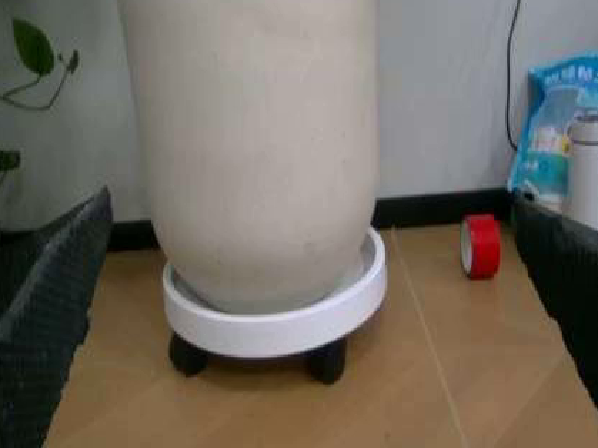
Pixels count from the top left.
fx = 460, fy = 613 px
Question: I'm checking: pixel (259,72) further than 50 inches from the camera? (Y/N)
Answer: N

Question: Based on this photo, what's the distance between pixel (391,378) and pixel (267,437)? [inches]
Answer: around 8.0 inches

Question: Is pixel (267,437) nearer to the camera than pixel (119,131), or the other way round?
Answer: pixel (267,437)

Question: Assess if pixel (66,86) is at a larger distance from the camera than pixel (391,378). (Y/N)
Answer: Y

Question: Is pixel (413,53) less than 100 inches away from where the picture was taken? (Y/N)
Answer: Y

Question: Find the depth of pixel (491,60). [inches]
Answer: around 42.4 inches

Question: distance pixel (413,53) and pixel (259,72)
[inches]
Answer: around 24.1 inches

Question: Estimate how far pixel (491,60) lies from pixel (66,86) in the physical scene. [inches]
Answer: around 40.9 inches

